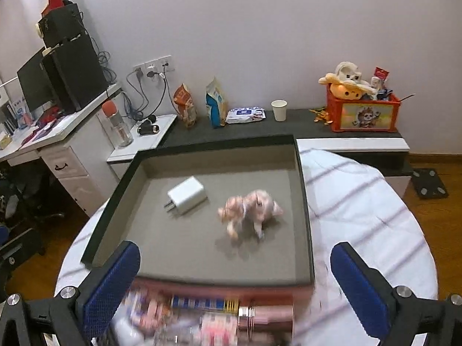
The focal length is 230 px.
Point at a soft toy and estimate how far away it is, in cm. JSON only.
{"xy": [251, 209], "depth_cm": 27.1}
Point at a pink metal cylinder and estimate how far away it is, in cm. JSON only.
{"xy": [266, 319], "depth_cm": 17.9}
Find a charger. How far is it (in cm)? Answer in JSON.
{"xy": [187, 199], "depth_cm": 33.1}
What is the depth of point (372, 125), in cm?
87.6
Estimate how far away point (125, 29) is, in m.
0.932
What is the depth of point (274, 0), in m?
0.782
